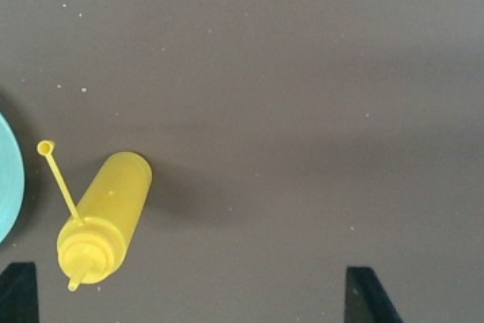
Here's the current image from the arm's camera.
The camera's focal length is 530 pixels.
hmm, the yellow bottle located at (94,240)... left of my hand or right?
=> left
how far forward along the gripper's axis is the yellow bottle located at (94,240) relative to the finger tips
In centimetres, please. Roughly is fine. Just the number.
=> 18
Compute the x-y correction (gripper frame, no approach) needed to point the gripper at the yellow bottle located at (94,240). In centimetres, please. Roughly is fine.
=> left by 8, down by 6
